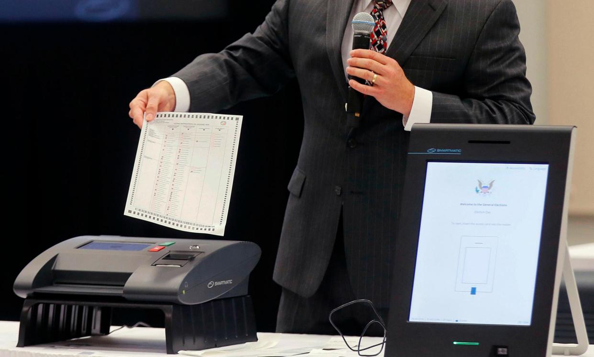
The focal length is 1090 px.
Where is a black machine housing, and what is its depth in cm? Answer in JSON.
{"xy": [140, 283], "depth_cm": 198.6}
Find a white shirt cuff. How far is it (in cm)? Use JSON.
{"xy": [419, 108], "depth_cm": 231.2}
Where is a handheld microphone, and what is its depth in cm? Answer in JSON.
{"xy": [363, 43], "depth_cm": 221.1}
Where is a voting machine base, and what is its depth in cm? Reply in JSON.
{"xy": [177, 322], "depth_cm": 199.7}
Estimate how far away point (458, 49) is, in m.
2.412
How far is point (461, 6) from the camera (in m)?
2.440
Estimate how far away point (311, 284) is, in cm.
239.3
